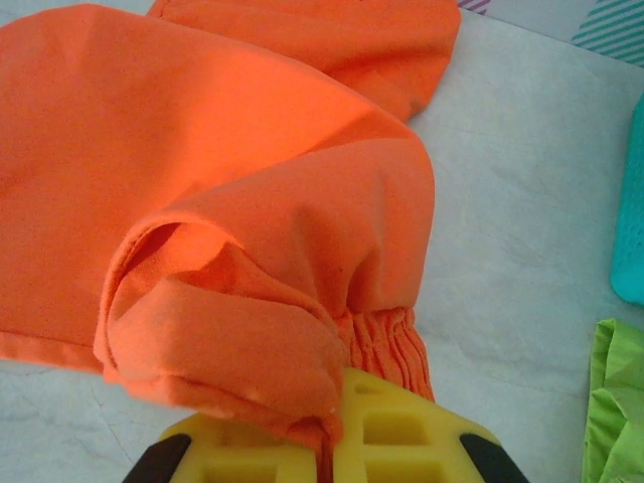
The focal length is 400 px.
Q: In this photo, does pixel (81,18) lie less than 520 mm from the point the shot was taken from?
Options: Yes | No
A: Yes
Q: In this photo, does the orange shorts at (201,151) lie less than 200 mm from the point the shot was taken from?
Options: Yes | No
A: No
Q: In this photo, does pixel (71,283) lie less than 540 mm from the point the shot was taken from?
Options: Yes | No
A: Yes
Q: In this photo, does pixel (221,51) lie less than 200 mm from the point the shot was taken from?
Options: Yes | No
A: No
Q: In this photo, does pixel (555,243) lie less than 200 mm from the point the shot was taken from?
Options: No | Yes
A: No
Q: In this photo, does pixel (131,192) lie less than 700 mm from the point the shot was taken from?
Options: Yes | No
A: Yes
